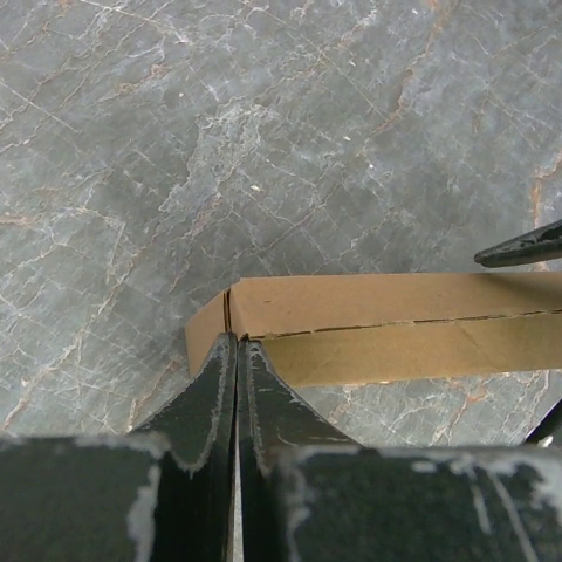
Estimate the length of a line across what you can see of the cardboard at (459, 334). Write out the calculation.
Real size ≈ 3.4 cm
Edges: (458, 274), (461, 374)
Size in pixels = √((461 - 458)² + (374 - 274)²) = 100 px
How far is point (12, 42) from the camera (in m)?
0.296
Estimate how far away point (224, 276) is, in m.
0.292
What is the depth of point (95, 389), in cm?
26.4
